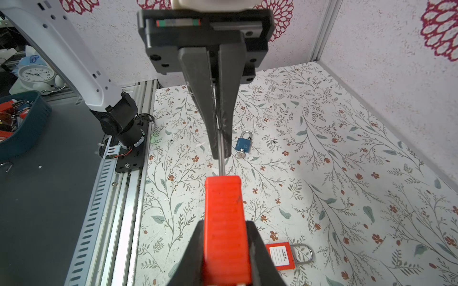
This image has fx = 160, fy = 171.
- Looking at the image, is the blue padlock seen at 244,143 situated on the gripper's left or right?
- right
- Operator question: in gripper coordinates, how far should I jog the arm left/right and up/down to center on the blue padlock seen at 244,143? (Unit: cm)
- 5.1 cm right, 12.8 cm down
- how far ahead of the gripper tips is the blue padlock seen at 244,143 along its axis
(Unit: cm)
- 33.6 cm
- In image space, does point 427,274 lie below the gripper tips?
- yes
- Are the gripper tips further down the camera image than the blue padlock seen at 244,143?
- yes
